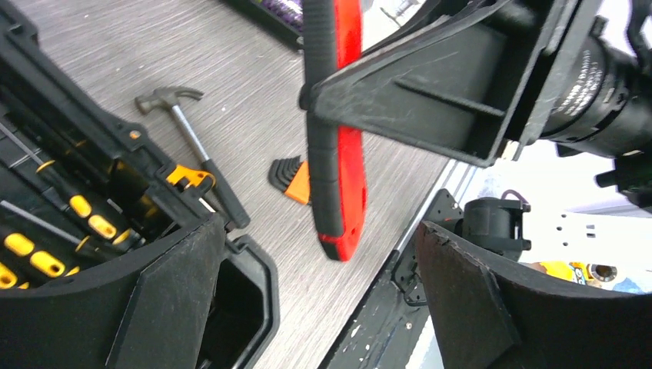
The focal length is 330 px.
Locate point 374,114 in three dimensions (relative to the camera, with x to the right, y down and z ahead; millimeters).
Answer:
(20, -30, 139)

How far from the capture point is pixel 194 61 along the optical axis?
375 millimetres

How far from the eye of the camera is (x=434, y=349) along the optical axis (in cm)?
48.3

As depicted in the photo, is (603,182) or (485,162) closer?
(485,162)

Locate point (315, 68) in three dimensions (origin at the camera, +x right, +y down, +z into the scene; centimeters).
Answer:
(-0.4, -4.8, 13.6)

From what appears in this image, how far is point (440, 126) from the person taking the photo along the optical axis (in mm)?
147

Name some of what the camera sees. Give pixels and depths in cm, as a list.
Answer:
- steel hammer [224, 189]: 35.4 cm

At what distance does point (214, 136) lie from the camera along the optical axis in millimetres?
370

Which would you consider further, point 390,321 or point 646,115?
point 390,321

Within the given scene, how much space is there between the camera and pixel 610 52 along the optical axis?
162mm

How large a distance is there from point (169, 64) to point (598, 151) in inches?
15.23

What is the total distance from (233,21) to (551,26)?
0.381 metres

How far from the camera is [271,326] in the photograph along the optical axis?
251mm

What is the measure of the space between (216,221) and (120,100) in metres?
0.265

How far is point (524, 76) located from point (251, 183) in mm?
303

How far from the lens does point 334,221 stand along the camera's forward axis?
16.1 centimetres

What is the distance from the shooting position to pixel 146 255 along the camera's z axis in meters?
0.095

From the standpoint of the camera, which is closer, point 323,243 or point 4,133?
point 323,243
